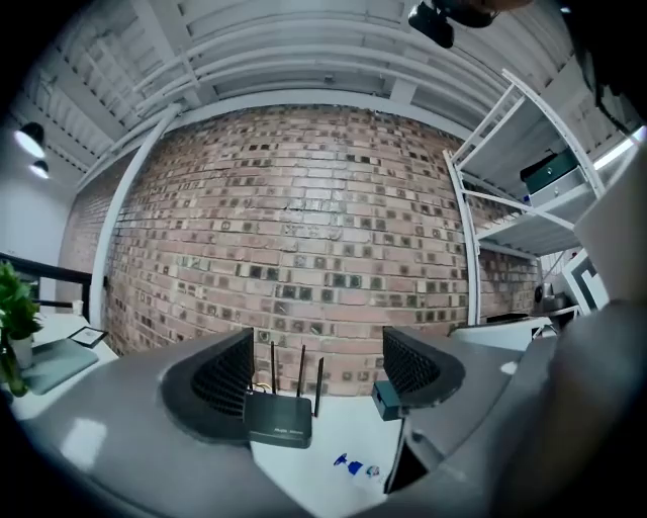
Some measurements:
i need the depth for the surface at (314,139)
Roughly 28.1 inches
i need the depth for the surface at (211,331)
Roughly 19.9 inches
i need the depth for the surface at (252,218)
Roughly 24.0 inches
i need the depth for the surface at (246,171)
Roughly 26.2 inches
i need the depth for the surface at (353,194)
Roughly 25.1 inches
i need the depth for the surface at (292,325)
Roughly 20.5 inches
